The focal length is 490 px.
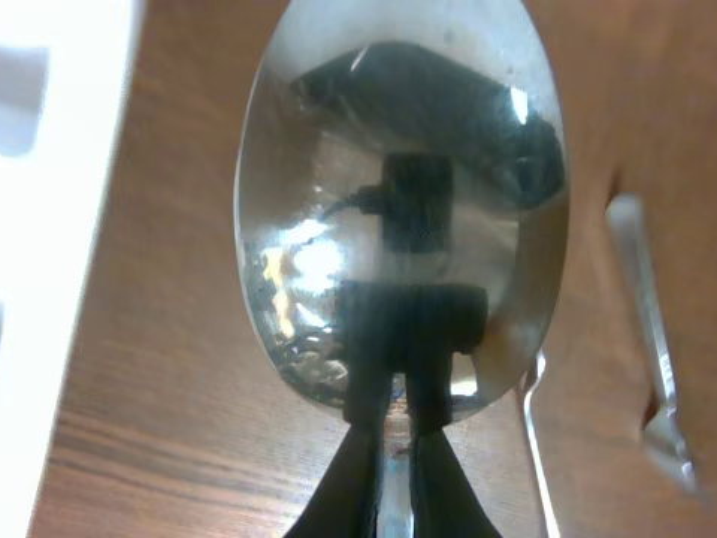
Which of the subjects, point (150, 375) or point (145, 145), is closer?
point (145, 145)

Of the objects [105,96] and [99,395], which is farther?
[99,395]

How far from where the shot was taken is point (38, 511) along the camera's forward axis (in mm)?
236

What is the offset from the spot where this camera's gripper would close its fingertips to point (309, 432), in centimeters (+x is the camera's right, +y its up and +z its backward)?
(-3.0, -4.6, -14.5)

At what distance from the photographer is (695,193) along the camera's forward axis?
0.229 meters

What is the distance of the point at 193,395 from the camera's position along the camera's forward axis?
0.752 ft

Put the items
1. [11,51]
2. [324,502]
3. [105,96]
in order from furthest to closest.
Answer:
[11,51] → [105,96] → [324,502]

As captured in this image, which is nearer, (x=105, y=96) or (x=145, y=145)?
(x=105, y=96)

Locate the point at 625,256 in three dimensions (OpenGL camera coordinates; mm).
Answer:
(134, 6, -233)

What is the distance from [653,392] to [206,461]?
23.7 cm

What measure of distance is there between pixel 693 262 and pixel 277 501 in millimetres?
246

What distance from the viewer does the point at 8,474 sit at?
0.576ft

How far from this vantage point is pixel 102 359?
0.221m

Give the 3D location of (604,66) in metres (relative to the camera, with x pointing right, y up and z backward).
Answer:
(0.111, 0.092, -0.210)

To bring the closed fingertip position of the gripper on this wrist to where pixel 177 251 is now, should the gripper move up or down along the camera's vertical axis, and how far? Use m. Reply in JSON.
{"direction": "up", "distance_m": 0.042}

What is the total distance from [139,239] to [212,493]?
12.9 cm

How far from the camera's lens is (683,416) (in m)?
0.261

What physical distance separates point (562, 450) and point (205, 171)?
23.0 centimetres

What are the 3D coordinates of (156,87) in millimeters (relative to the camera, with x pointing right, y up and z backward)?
(-79, 72, -196)

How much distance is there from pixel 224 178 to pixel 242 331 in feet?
0.224

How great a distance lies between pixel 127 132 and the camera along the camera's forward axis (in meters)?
0.199

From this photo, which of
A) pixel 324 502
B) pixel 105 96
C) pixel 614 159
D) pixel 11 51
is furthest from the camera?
pixel 614 159

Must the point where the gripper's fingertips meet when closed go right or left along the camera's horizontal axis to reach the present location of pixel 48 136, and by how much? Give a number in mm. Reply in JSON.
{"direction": "left", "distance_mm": 101}

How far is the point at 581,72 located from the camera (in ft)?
0.689

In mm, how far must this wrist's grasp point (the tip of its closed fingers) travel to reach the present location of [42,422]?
140

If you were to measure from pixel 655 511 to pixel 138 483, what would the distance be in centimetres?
28.8

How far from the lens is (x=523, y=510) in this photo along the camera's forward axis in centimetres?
26.6
